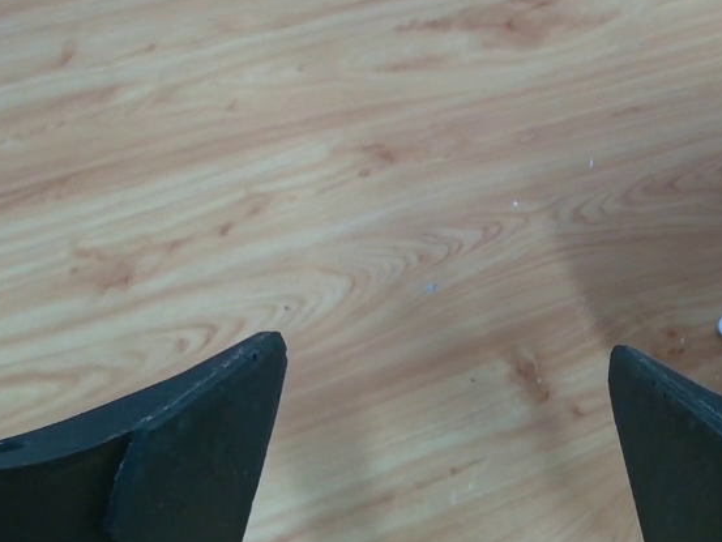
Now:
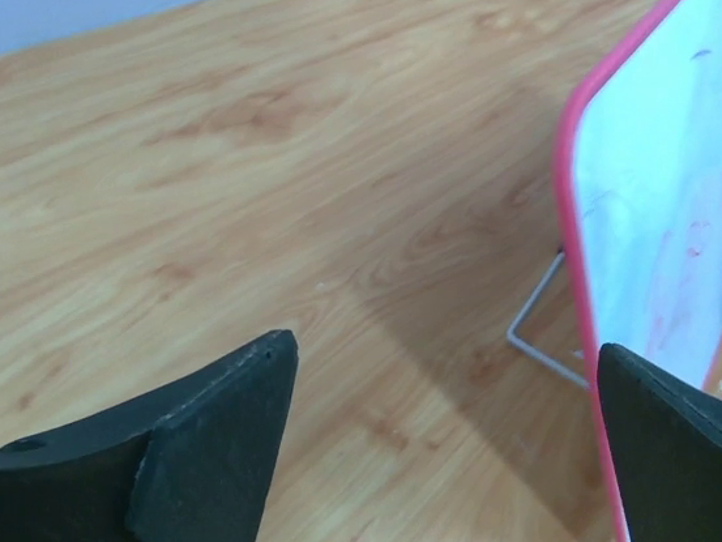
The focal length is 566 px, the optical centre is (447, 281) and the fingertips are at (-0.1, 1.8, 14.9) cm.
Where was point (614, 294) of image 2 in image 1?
out of view
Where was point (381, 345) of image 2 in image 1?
[560, 285]
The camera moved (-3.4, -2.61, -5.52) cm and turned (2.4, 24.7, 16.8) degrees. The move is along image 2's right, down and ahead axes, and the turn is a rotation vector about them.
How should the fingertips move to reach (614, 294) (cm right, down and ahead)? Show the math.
Same point in image 1: out of view, so can't triangulate
Depth by eye ≈ 22.8 cm
Right of the camera = (x − centre x) × depth / focal length = (614 − 447) × 22.8 / 566 = 6.7 cm
Down from the camera = (y − centre y) × depth / focal length = (294 − 281) × 22.8 / 566 = 0.5 cm
From the fingertips = (right, down, depth) − fingertips = (6.7, 0.5, 22.8) − (-0.1, 1.8, 14.9) = (6.8, -1.3, 7.9) cm
Is that point where the fingertips would close? no
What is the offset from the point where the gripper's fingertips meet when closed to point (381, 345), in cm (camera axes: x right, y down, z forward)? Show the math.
Same point in image 1: (560, 285)
Lens distortion: small
With the camera's turn undone = (560, 285) rotated by (-2.4, -24.7, -16.8) degrees = (315, 312)
Parallax in x = 315 − 381 = -66 px
Pixels from centre = 315 − 447 = -132 px
Depth = (focal length × move right − pixels from centre × move ahead) / parallax = (566 × (-3.4) − (-132) × (-5.52)) / (-66) = (-1924.4 − 728.64) / (-66) = -2653.04 / (-66) = 40.2 cm
Right of the camera = (x − centre x) × depth / focal length = (381 − 447) × 40.2 / 566 = -4.7 cm
Down from the camera = (y − centre y) × depth / focal length = (345 − 281) × 40.2 / 566 = 4.5 cm
From the fingertips = (right, down, depth) − fingertips = (-4.7, 4.5, 40.2) − (-0.1, 1.8, 14.9) = (-4.6, 2.7, 25.3) cm
Is that point where the fingertips would close? no
